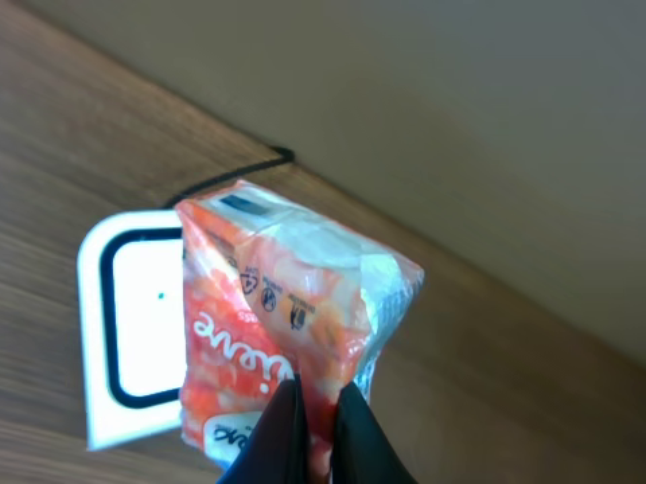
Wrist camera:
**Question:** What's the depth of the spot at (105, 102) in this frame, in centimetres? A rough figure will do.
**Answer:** 29 cm

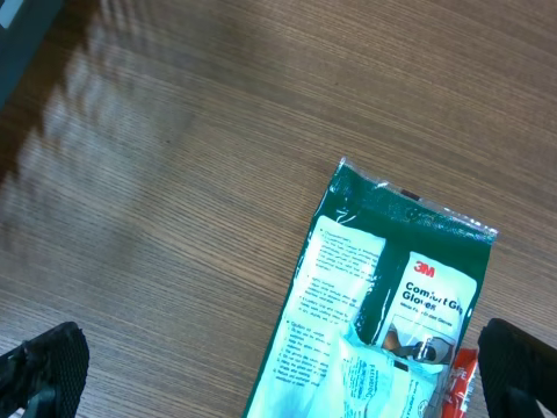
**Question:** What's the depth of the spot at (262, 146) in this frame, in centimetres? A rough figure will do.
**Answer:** 29 cm

